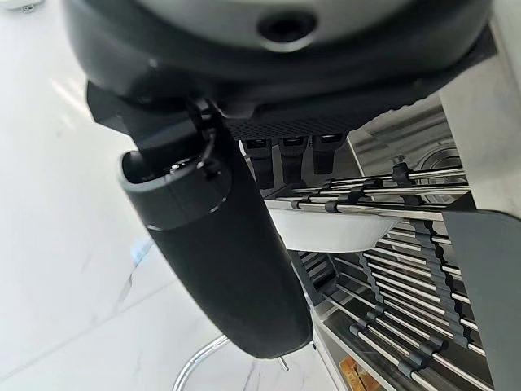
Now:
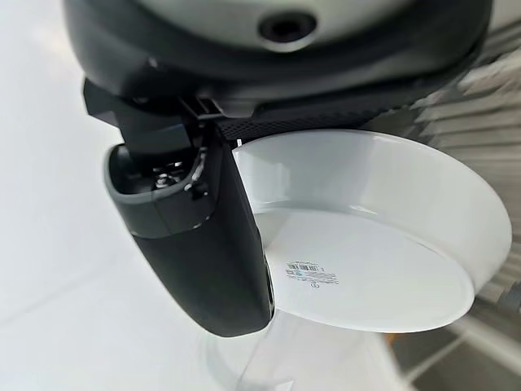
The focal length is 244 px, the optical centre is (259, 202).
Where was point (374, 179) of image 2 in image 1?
hidden
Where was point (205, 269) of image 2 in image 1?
on the gripper
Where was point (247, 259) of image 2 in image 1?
on the gripper
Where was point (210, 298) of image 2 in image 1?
on the gripper
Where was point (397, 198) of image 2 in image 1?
hidden
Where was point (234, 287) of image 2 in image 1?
on the gripper
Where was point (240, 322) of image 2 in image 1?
on the gripper
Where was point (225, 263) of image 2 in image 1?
on the gripper
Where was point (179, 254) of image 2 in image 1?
on the gripper
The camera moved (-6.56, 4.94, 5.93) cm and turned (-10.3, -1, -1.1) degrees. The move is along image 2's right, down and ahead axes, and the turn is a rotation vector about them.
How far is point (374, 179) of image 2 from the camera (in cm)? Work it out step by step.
Match in image 1: hidden, so can't triangulate
Estimated depth ≈ 9.6 cm
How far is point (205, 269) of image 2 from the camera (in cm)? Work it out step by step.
Match in image 1: it moves with the camera, so can't triangulate
Estimated depth ≈ 6.5 cm
